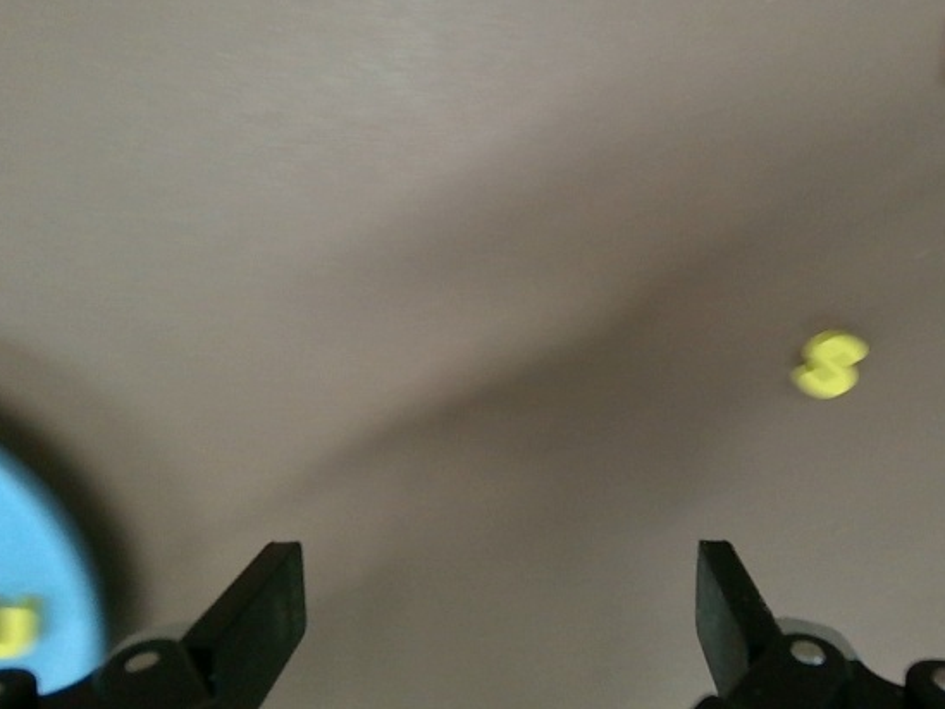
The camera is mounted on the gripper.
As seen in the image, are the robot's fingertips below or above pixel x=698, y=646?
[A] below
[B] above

B

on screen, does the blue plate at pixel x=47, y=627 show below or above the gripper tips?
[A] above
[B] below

B

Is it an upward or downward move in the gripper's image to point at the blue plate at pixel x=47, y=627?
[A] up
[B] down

B

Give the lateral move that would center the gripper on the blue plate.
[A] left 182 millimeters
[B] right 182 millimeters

A

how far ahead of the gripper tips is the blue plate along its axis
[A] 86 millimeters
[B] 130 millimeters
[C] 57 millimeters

A

